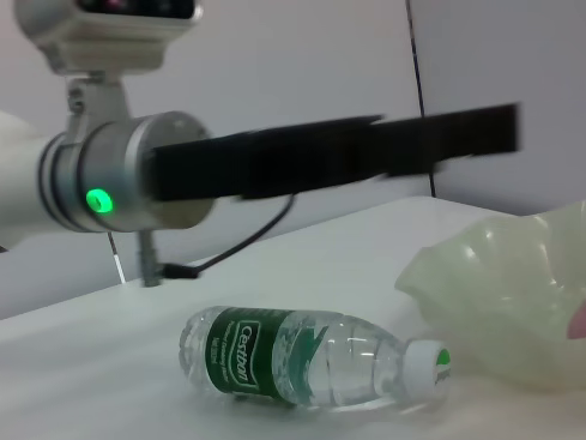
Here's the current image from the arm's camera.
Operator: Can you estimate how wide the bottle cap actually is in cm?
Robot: Approx. 2.6 centimetres
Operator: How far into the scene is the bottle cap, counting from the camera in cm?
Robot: Approx. 40.2 centimetres
